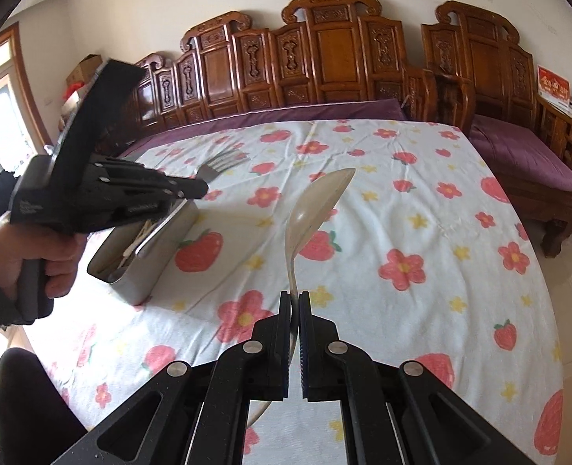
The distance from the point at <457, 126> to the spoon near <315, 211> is 806 millimeters.
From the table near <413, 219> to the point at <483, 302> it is 148 millimeters.
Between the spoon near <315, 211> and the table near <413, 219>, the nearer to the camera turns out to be the spoon.
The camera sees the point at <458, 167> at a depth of 362 millimeters.
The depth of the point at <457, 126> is 601 millimeters.
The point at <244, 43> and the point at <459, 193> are 1359 millimeters apart.
